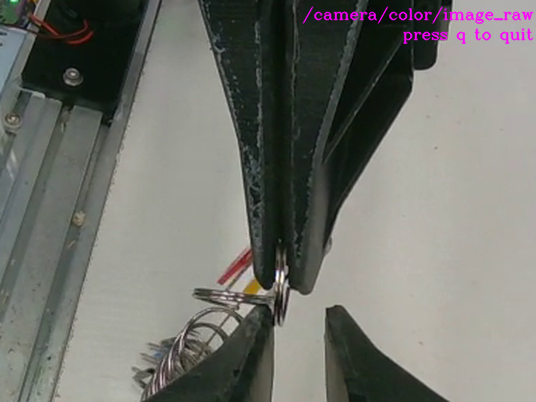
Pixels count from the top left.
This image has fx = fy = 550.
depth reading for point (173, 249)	394 millimeters
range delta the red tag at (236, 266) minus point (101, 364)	55 millimeters
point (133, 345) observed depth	355 millimeters
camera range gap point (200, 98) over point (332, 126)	324 millimeters
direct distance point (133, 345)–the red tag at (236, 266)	91 millimeters
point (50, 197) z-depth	392 millimeters
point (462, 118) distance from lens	545 millimeters
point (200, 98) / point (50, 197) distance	145 millimeters
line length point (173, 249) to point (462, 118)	323 millimeters
